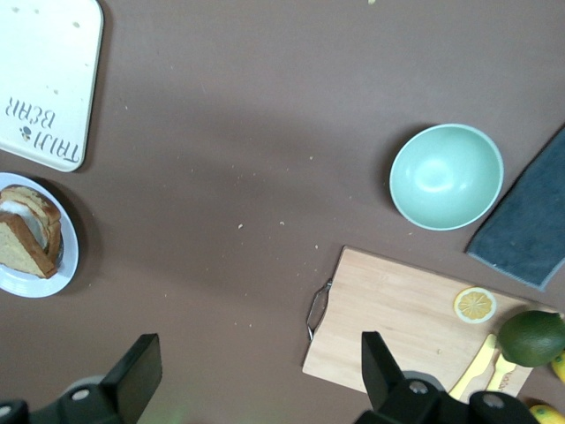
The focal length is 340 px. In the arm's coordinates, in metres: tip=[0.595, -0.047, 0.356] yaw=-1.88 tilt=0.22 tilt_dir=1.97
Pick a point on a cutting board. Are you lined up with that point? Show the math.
Cutting board: pixel (381, 295)
Spot straight below the gripper: (315, 192)
Error right in the image ≈ 0.103 m
Error up in the image ≈ -0.155 m
Image right, in the arm's axes = (cos(yaw), sin(yaw)) = (cos(-1.88), sin(-1.88)) = (-0.304, -0.953)
Image up, in the arm's axes = (-sin(yaw), cos(yaw)) = (0.953, -0.304)
Move = error right * image right + error up * image up = 0.103 * (-0.304, -0.953) + (-0.155) * (0.953, -0.304) = (-0.179, -0.051) m
New position = tip + move = (0.595, -0.047) + (-0.179, -0.051) = (0.416, -0.098) m
Distance to move = sqrt((-0.179)^2 + (-0.051)^2) = 0.186 m
Lined up (within 0.02 m)? 0.186 >= 0.02, so no
